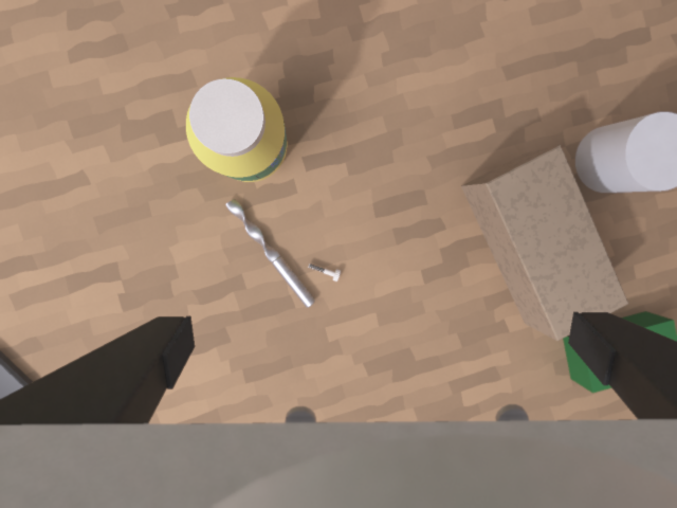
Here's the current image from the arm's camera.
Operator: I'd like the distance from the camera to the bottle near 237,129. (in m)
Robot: around 0.205 meters
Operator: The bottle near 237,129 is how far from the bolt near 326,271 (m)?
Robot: around 0.122 meters
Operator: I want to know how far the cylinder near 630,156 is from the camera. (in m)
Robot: around 0.268 meters
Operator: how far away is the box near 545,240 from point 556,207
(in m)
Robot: around 0.019 meters
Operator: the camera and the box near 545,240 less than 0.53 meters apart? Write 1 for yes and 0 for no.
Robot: 1
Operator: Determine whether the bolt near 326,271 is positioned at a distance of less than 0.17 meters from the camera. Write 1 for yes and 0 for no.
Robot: 0
